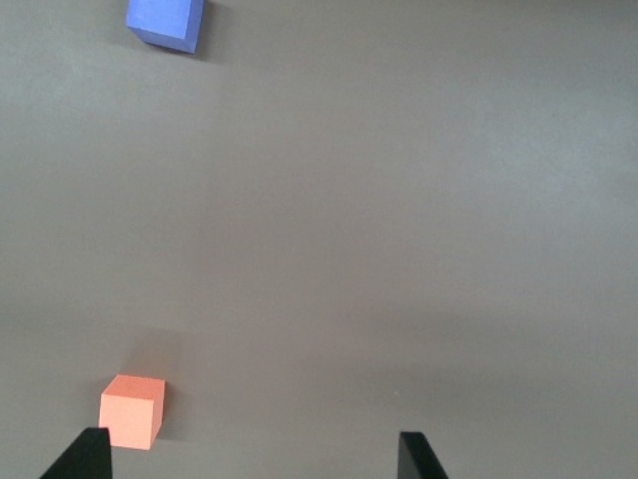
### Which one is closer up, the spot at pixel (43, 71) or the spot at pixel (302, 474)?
The spot at pixel (43, 71), it seems.

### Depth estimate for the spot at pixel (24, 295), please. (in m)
Around 0.565m.

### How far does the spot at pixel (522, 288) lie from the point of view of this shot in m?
Looks like 0.620m.

